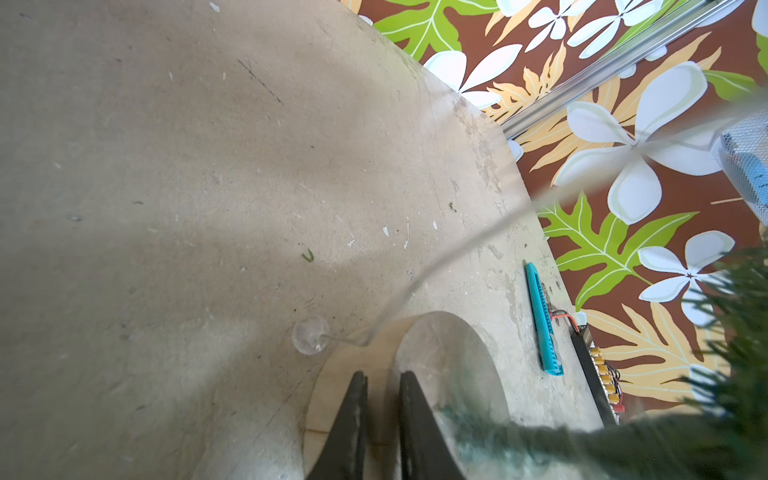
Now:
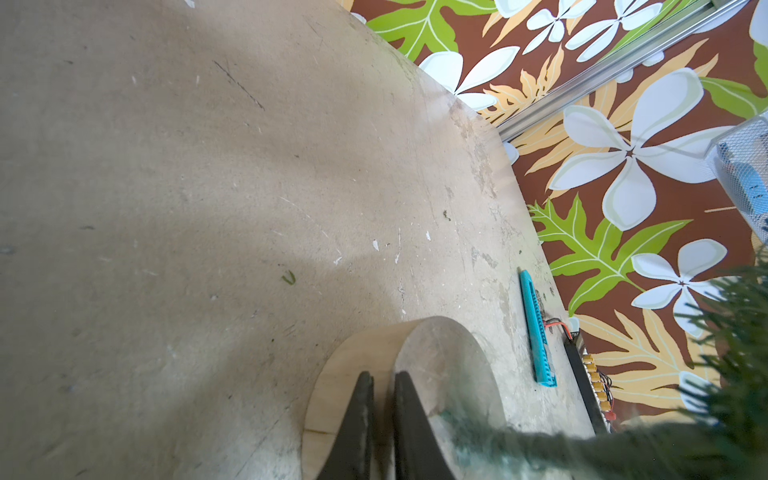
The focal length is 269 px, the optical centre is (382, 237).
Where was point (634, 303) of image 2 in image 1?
[641, 296]
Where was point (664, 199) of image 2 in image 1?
[669, 192]
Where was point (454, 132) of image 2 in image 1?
[459, 129]
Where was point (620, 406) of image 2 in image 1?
[628, 400]
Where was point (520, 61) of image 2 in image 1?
[522, 58]
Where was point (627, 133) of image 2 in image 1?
[631, 128]
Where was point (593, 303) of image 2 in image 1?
[600, 297]
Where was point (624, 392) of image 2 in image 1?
[633, 386]
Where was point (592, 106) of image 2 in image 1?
[595, 102]
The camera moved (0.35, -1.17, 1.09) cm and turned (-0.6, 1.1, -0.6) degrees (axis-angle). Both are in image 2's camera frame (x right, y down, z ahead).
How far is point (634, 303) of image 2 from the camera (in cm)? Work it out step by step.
Match in image 1: (641, 296)
Lens distortion: small
Without the rotation = (641, 296) rotated by (0.6, -1.1, 0.6) degrees = (630, 295)
Disparity in y = 295 − 303 = -8 px, too small to triangulate
Depth by eye ≈ 51.0 cm
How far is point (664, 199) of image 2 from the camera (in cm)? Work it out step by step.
Match in image 1: (669, 192)
Lens distortion: small
Without the rotation = (669, 192) rotated by (0.6, -1.1, 0.6) degrees = (659, 193)
Disparity in y = 193 − 199 = -6 px, too small to triangulate
Depth by eye ≈ 48.0 cm
